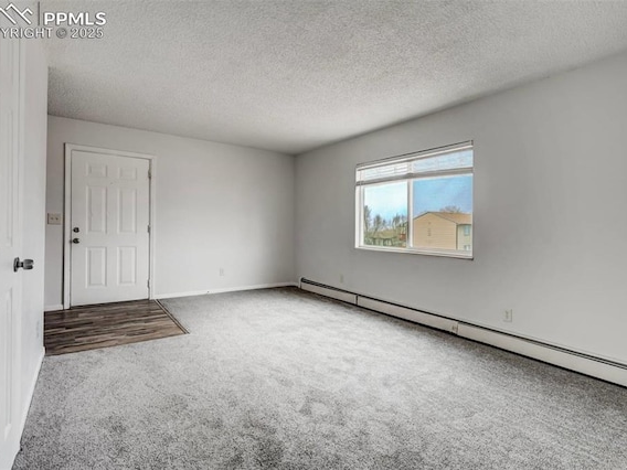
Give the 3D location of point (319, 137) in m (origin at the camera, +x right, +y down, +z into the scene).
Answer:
(0.09, -1.45, 5.19)

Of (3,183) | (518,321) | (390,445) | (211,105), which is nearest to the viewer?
(3,183)

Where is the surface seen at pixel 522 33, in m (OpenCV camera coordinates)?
(1.42, -1.37, 2.34)

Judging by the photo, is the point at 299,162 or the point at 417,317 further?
the point at 299,162

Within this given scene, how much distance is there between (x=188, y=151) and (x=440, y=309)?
4269 mm

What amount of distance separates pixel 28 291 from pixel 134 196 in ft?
10.2

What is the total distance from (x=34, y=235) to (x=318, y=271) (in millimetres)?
4031

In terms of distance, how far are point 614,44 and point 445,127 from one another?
1555mm

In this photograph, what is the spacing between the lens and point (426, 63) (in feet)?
9.17

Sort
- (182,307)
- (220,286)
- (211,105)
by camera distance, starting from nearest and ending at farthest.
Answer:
(211,105)
(182,307)
(220,286)

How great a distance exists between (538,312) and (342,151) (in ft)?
11.2

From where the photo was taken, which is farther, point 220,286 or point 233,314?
point 220,286

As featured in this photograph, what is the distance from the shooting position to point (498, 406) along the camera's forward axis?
2.18 meters

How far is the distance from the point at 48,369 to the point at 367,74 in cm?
350

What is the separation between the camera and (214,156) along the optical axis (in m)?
5.66

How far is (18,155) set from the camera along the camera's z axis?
173 centimetres

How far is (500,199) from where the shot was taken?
3.32 metres

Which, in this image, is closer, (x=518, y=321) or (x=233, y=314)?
(x=518, y=321)

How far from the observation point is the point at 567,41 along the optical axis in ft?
7.91

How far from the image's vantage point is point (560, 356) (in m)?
2.82

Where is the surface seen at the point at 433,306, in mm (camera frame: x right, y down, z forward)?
(1365, 810, 3943)

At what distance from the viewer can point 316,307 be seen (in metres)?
4.81

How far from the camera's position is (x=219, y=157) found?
5708 millimetres
